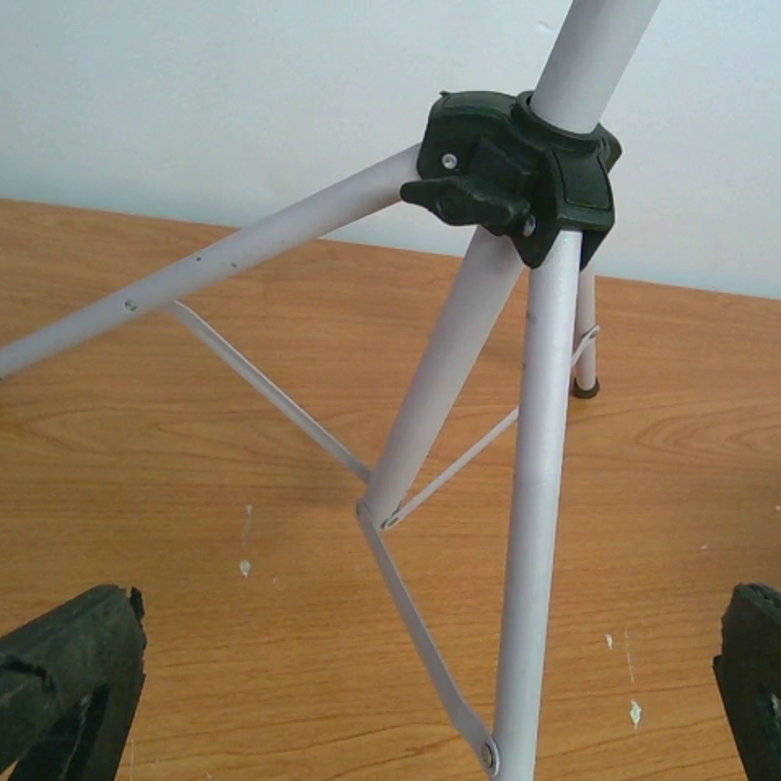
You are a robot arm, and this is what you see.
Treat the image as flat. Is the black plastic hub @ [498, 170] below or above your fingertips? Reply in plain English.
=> The black plastic hub @ [498, 170] appears above the fingertips in the image.
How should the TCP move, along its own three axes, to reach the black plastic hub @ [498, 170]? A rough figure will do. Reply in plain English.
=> Should be 2 cm right, 5 cm up and 10 cm forward.
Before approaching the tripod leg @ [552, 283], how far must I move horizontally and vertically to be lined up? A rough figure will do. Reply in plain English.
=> 3 cm right and 3 cm up, roughly.
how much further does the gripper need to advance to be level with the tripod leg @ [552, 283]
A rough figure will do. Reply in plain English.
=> 9 cm forward.
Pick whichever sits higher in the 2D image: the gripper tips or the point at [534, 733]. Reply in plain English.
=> In the 2D image, the gripper tips appear higher than the point at [534, 733].
